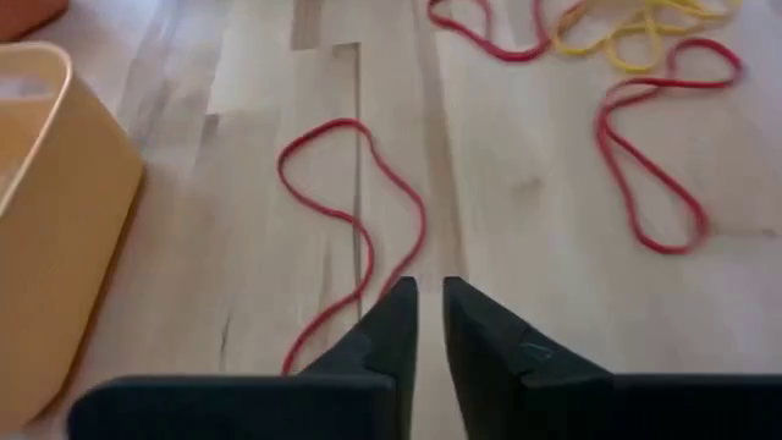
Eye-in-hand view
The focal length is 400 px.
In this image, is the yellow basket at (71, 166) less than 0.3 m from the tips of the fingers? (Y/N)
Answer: Y
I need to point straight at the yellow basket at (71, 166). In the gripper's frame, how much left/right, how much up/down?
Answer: 0.134 m left and 0.025 m up
